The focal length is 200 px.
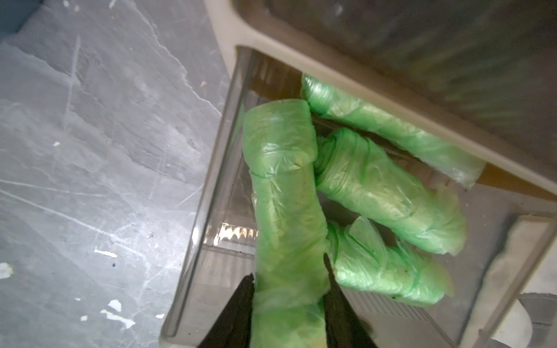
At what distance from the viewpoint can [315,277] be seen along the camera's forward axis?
7.7 centimetres

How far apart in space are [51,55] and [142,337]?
18.8 centimetres

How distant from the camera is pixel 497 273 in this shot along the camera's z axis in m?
0.209

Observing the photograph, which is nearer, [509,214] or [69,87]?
[69,87]

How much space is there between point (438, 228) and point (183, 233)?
17.3 cm

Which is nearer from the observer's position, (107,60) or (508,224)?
(107,60)

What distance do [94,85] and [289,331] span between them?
16.3 cm

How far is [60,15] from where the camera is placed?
0.359 ft

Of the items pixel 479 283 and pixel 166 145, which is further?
pixel 479 283

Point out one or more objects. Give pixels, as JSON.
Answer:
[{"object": "open drawer", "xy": [210, 181]}, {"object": "green roll", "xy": [283, 186]}]

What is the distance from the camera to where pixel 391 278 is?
0.128 metres

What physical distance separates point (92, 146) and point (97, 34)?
0.202 ft

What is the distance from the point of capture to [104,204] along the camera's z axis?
13.1 cm

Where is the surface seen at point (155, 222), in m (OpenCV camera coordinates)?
(-0.092, 0.032, 0.139)

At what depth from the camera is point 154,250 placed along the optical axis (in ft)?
0.468

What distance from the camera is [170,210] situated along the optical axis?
5.51 inches

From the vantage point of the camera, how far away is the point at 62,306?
0.451ft

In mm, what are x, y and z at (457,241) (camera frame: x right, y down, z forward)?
(111, 40, 126)
